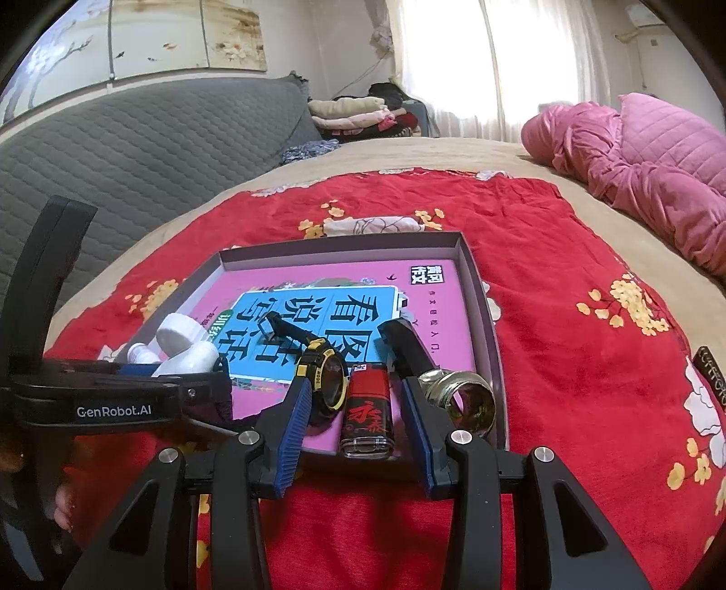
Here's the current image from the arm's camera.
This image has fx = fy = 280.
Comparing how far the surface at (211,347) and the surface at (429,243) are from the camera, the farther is the surface at (429,243).
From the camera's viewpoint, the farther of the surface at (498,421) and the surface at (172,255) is the surface at (172,255).
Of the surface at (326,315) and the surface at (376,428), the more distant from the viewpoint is the surface at (326,315).
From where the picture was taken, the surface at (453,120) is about 2107mm away.
